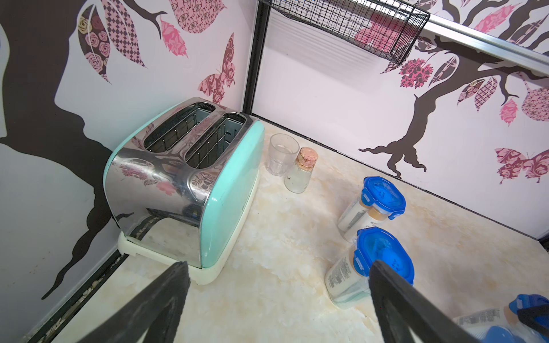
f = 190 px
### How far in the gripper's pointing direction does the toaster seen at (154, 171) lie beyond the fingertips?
15.0 cm in the pointing direction.

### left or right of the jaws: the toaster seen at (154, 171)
The toaster seen at (154, 171)? left.

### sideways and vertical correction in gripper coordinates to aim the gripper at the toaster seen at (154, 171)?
It's 15.4 cm to the left and 2.9 cm down.

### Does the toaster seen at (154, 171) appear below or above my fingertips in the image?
In the image, the toaster seen at (154, 171) is above the fingertips.

